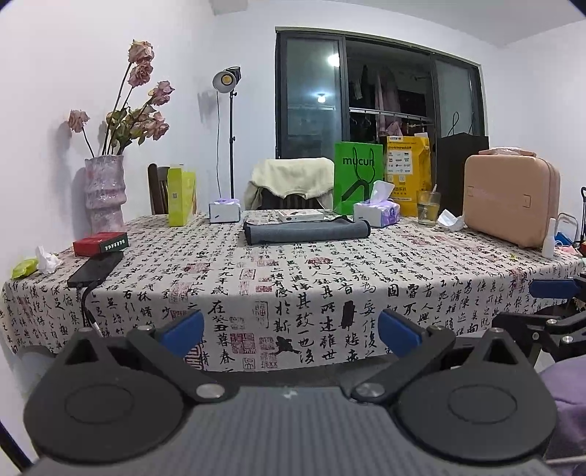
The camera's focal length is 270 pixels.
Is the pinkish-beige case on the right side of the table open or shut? Shut
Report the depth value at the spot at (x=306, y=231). 60.6 centimeters.
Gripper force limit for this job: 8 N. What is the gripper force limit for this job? 8 N
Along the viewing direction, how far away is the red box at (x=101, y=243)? 48.9 centimeters.
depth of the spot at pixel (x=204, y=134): 198.0 centimeters.
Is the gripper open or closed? The gripper is open, with its two blue-tipped fingers apart.
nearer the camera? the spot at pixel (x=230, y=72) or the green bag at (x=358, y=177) The green bag at (x=358, y=177).
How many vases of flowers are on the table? One
